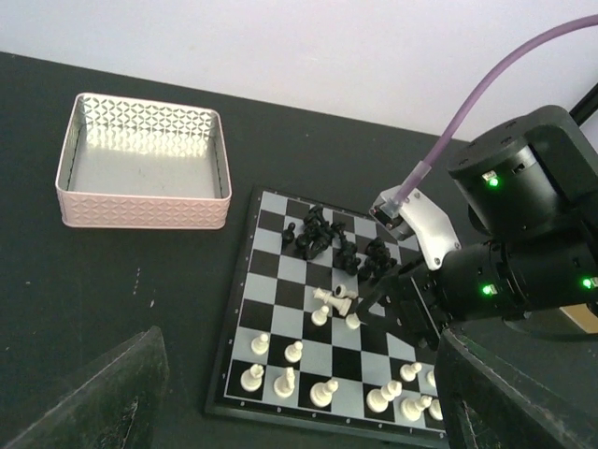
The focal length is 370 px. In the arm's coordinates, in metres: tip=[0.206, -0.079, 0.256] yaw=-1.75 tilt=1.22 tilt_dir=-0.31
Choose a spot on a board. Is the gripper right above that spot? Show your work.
Board: at (271, 301)
Where the gripper would land: below the picture
Gap right in the picture: about 0.043 m
Gap up in the picture: about 0.159 m
Picture right, in the arm's axes = (cos(yaw), sin(yaw)) = (cos(-1.75), sin(-1.75)) = (-0.178, -0.984)
Picture up, in the arm's axes = (-sin(yaw), cos(yaw)) = (0.984, -0.178)
Move = gap right * picture right + gap up * picture up = 0.043 * (-0.178, -0.984) + 0.159 * (0.984, -0.178) = (0.149, -0.071) m
Goal = tip + move = (0.206, -0.079) + (0.149, -0.071) = (0.355, -0.150) m
Length of the move = sqrt(0.149^2 + (-0.071)^2) = 0.165 m
Lined up (within 0.02 m)? 0.165 >= 0.02, so no
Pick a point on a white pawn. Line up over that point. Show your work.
White pawn: at (252, 376)
Where the gripper would land: below the picture
Gap right in the picture: about 0.028 m
Gap up in the picture: about 0.074 m
Picture right, in the arm's axes = (cos(yaw), sin(yaw)) = (cos(-1.75), sin(-1.75)) = (-0.178, -0.984)
Picture up, in the arm's axes = (-sin(yaw), cos(yaw)) = (0.984, -0.178)
Move = gap right * picture right + gap up * picture up = 0.028 * (-0.178, -0.984) + 0.074 * (0.984, -0.178) = (0.068, -0.041) m
Goal = tip + move = (0.206, -0.079) + (0.068, -0.041) = (0.274, -0.120) m
Length of the move = sqrt(0.068^2 + (-0.041)^2) = 0.079 m
Lined up to begin with (within 0.02 m)? 0.079 >= 0.02, so no
